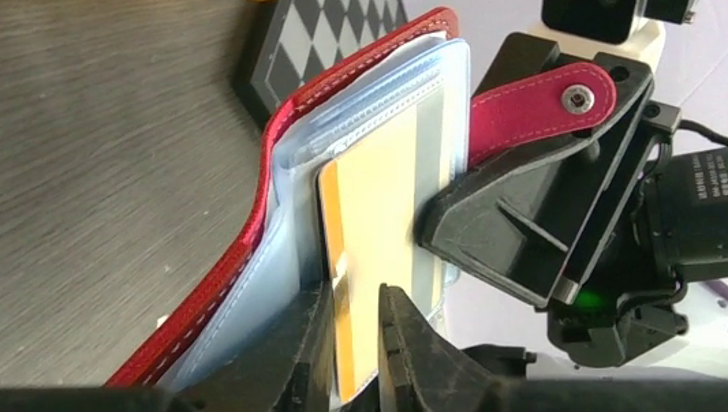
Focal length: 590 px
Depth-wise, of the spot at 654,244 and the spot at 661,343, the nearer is the spot at 654,244.
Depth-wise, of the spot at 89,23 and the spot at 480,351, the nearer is the spot at 89,23.
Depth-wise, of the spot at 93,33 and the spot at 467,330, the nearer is the spot at 93,33.
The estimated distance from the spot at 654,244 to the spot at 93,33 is 27.9 centimeters.
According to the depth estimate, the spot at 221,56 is 34.8 centimeters from the camera.
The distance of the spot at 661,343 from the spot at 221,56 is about 30.7 centimeters.
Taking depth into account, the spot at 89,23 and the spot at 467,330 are 74.0 centimeters apart.
